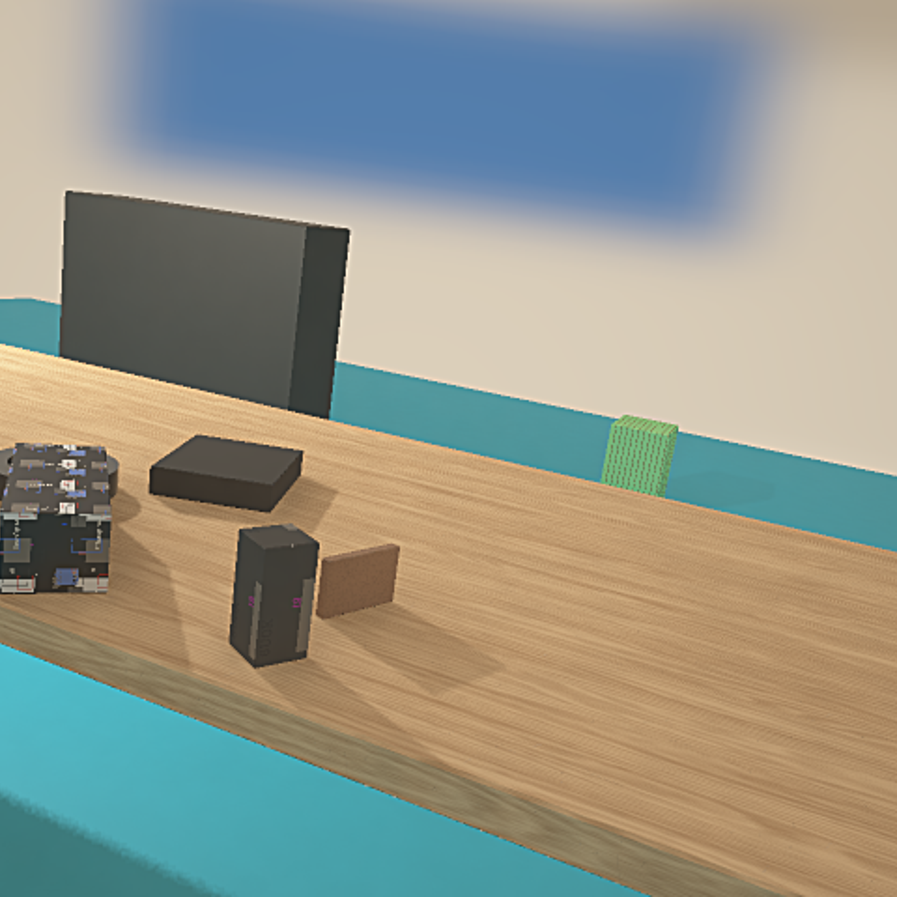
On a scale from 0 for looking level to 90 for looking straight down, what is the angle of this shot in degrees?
14°.

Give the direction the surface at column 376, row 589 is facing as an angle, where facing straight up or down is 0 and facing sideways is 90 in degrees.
90°.

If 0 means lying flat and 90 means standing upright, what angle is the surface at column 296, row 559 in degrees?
90°.

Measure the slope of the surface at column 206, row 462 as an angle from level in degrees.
0°.

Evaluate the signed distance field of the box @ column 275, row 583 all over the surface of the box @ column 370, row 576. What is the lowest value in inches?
1.6 in.

